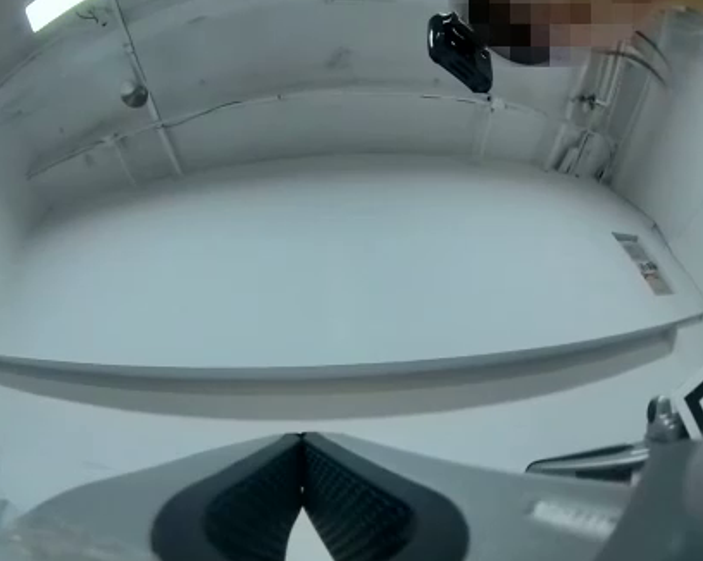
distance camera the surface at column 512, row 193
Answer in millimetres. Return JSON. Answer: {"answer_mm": 1603}
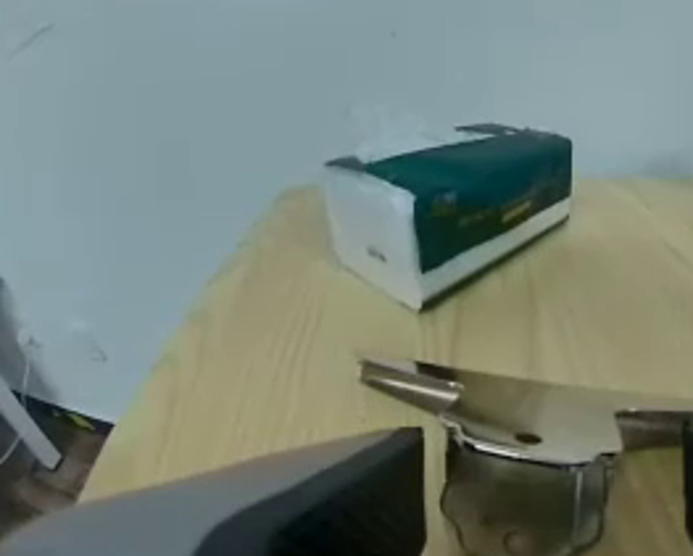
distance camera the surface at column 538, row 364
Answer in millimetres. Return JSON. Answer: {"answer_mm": 185}
